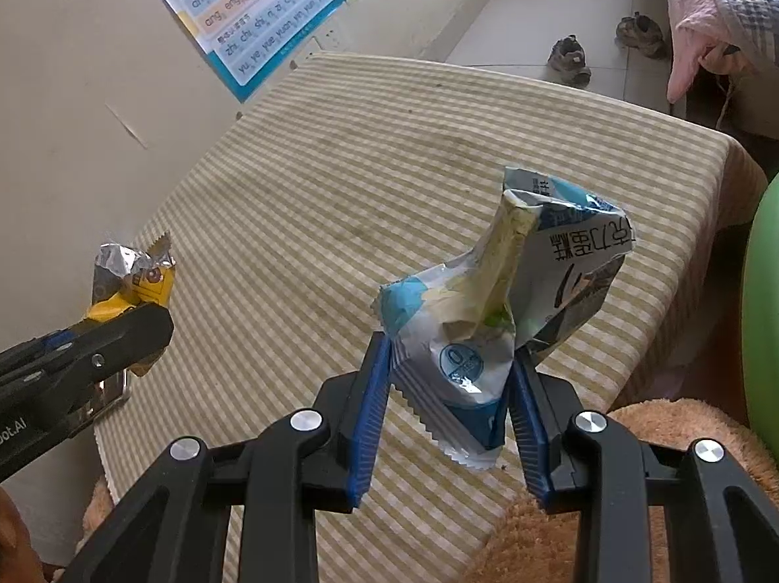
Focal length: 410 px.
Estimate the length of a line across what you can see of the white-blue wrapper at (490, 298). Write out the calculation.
Actual size ≈ 7.9 cm
Edge pixels: (414, 410), (569, 183)
Size in the image = sqrt((569 - 414)^2 + (410 - 183)^2) = 275 px
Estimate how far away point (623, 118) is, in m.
0.272
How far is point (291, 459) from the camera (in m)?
0.065
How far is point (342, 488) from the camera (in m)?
0.063
